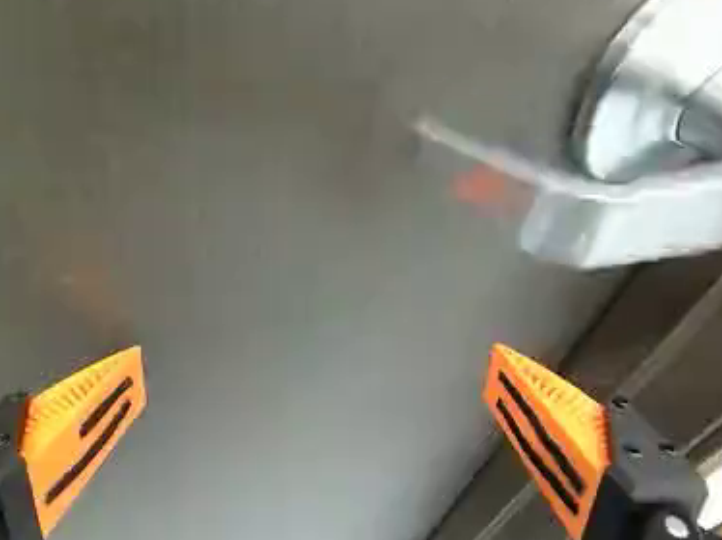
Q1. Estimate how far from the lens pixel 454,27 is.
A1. ~5.2 in

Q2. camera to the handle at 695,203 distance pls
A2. ~4.6 in

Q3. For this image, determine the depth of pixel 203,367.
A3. ~7.4 in

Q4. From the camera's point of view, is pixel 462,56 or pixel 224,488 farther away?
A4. pixel 224,488

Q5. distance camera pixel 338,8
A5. ~4.5 in

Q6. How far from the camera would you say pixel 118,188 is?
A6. ~4.8 in

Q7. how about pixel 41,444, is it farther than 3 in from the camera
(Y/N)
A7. Y

